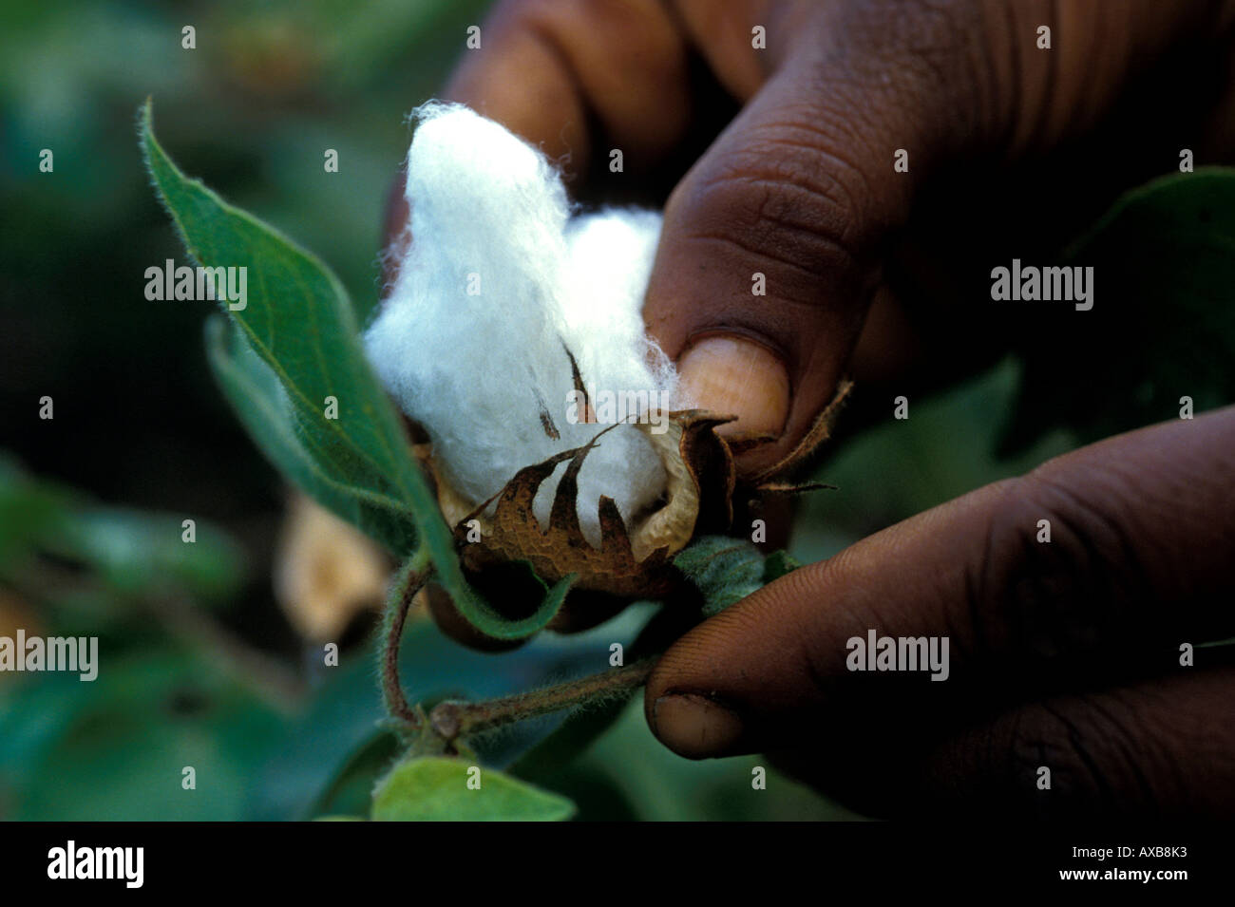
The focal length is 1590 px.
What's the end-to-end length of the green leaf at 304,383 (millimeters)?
About 62 mm
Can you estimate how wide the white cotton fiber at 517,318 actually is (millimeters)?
About 33 mm
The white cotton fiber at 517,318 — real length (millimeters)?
About 52 mm
